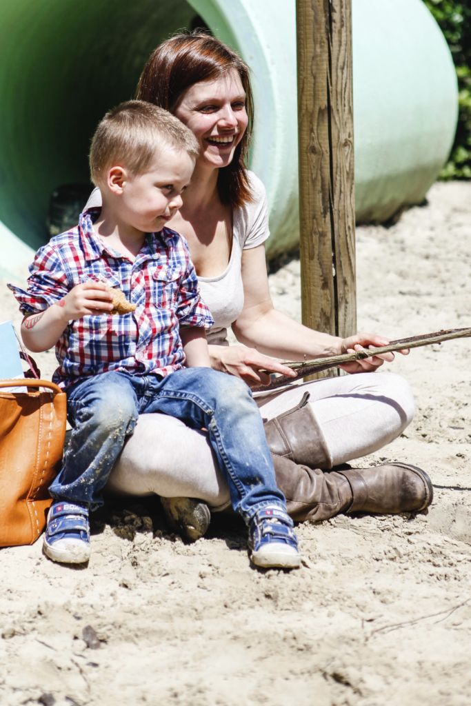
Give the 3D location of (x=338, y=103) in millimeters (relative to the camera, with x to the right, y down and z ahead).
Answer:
(358, -872, 6125)

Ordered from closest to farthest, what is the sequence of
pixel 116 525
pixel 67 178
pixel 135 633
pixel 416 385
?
pixel 135 633
pixel 116 525
pixel 416 385
pixel 67 178

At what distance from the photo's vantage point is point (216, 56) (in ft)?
17.2

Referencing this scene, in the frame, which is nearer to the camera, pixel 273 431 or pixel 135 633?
pixel 135 633

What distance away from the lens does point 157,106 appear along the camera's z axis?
198 inches

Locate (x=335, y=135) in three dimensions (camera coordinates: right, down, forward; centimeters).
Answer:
(35, -76, 617)

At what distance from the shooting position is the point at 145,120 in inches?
183

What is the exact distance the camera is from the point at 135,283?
475cm

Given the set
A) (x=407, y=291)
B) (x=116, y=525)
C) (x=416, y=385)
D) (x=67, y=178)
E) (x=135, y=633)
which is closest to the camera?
(x=135, y=633)

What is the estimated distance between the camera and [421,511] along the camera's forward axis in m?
5.19

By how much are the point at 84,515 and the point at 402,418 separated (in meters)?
1.11

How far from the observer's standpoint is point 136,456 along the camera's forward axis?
4.59 metres

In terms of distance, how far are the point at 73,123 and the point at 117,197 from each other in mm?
8606

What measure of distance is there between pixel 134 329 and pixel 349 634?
1.14 m

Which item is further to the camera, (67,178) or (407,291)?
(67,178)

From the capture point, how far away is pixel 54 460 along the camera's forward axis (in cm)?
470

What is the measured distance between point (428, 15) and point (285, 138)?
4.70m

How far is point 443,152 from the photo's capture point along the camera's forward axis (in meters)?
13.8

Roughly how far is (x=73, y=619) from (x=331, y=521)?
1129 millimetres

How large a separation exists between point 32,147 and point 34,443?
780cm

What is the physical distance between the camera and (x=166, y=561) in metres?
4.61

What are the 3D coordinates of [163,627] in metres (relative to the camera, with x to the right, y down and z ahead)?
(-0.17, 0.63, 4.06)
